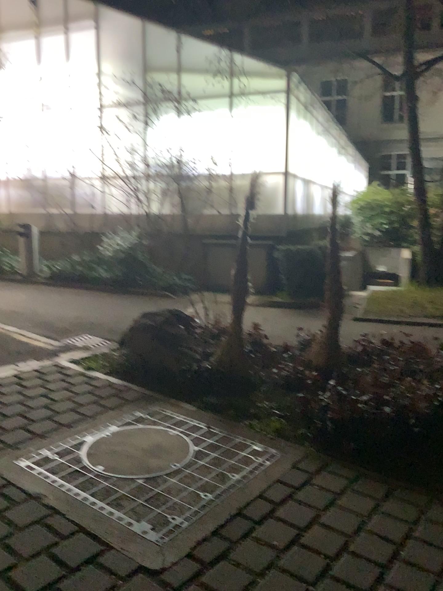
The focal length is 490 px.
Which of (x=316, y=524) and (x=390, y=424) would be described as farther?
(x=390, y=424)

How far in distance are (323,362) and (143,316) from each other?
1.71 m

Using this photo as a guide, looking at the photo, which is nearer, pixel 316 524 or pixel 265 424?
pixel 316 524

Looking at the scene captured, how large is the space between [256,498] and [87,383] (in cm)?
203

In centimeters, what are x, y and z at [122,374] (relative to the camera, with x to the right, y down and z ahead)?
(-85, 74, 427)

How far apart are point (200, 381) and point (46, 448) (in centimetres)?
148

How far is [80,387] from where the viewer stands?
4023 millimetres

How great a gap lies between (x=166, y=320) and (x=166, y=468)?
1864 millimetres

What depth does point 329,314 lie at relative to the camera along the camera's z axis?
4.36 meters

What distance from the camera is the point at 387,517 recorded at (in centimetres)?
248

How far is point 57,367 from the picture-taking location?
4.42 metres

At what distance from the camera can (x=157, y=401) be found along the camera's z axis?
3826 millimetres

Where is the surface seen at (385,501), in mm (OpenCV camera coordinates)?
(879, 1130, 2623)

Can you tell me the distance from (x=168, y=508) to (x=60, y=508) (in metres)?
0.53

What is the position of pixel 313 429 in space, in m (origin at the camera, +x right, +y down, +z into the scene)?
(0.62, 0.94, 3.28)

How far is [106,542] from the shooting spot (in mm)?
2191

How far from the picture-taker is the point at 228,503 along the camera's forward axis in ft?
8.33

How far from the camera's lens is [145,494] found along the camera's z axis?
8.43 feet

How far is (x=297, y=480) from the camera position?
2.80 metres

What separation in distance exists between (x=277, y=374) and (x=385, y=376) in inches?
43.8
